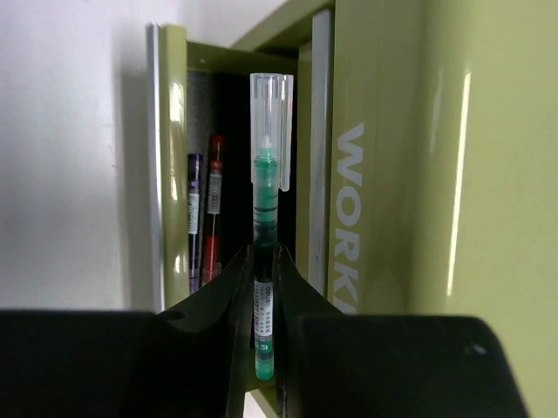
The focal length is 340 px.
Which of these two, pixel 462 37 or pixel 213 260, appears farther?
pixel 213 260

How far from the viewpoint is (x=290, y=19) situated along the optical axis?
0.18m

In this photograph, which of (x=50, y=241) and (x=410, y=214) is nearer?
(x=410, y=214)

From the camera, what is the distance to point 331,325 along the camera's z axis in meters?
0.04

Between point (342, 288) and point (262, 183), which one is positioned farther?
point (342, 288)

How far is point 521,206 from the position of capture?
0.427 feet

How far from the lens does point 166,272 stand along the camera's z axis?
199mm

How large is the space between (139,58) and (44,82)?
0.210 feet

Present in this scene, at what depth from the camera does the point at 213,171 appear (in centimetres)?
25.8

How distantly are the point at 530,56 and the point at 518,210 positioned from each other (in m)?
0.06

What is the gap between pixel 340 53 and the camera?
149mm

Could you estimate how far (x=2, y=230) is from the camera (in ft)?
0.73

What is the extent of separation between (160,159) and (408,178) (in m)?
0.13

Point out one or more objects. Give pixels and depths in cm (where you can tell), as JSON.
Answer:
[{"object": "green pen", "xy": [265, 192], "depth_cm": 13.7}, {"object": "green chest", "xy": [392, 175], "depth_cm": 12.9}, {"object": "red pen", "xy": [213, 217], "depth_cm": 26.2}, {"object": "dark pen", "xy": [193, 217]}]

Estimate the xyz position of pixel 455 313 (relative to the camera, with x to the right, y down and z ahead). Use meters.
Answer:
(0.065, 0.037, 0.126)

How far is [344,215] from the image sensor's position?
15.5 centimetres

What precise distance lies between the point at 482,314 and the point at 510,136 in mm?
68

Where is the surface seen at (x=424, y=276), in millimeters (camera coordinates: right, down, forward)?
(52, 23, 123)
